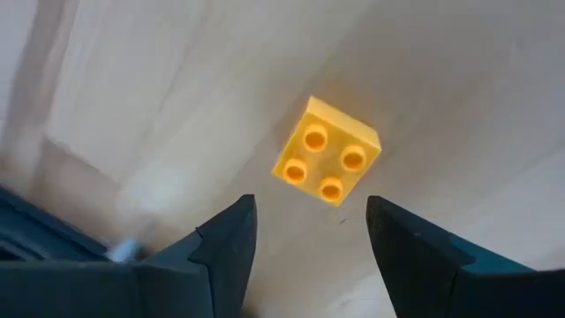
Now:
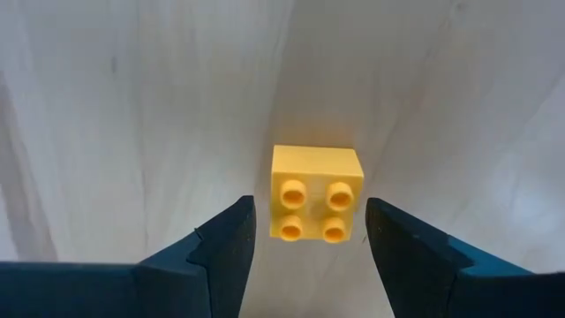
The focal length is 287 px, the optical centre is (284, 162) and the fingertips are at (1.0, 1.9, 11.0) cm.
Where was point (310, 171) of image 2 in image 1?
[338, 125]
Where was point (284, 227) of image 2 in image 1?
[291, 167]
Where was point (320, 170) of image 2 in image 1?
[346, 129]
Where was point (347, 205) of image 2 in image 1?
[357, 168]
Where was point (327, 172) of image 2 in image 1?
[351, 133]
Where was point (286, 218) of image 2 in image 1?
[296, 160]
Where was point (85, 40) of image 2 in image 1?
out of view
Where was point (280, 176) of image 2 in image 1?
[311, 117]
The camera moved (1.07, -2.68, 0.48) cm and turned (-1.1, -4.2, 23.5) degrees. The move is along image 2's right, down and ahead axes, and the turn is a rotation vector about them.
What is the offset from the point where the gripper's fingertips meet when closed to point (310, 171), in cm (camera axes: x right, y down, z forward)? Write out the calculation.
Match in image 1: (338, 125)
Lens distortion: small
With the camera's turn undone = (338, 125) rotated by (1.1, 4.2, -23.5) degrees = (339, 96)
Disparity in y = 96 - 171 = -75 px
Pixels from centre = 96 - 162 = -66 px
Depth = (focal length * move down - pixels from centre * move ahead) / disparity = (287 * (-2.68) - (-66) * 0.48) / (-75) = (-769.16 - (-31.68)) / (-75) = -737.48 / (-75) = 9.8 cm
Right of the camera = (x - centre x) * depth / focal length = (310 - 284) * 9.8 / 287 = 0.9 cm
Down from the camera = (y - centre y) * depth / focal length = (171 - 162) * 9.8 / 287 = 0.3 cm
Offset = (right, down, depth) - fingertips = (0.9, 0.3, 9.8) - (1.0, 1.9, 11.0) = (-0.1, -1.6, -1.2) cm
Between the fingers? no
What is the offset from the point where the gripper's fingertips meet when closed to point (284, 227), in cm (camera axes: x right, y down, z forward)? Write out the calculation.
Match in image 1: (291, 167)
Lens distortion: small
With the camera's turn undone = (291, 167) rotated by (1.1, 4.2, -23.5) degrees = (312, 154)
Disparity in y = 154 - 227 = -73 px
Pixels from centre = 154 - 162 = -8 px
Depth = (focal length * move down - pixels from centre * move ahead) / disparity = (287 * (-2.68) - (-8) * 0.48) / (-73) = (-769.16 - (-3.84)) / (-73) = -765.32 / (-73) = 10.5 cm
Right of the camera = (x - centre x) * depth / focal length = (284 - 284) * 10.5 / 287 = 0.0 cm
Down from the camera = (y - centre y) * depth / focal length = (227 - 162) * 10.5 / 287 = 2.4 cm
Offset = (right, down, depth) - fingertips = (0.0, 2.4, 10.5) - (1.0, 1.9, 11.0) = (-1.0, 0.5, -0.5) cm
Between the fingers? yes
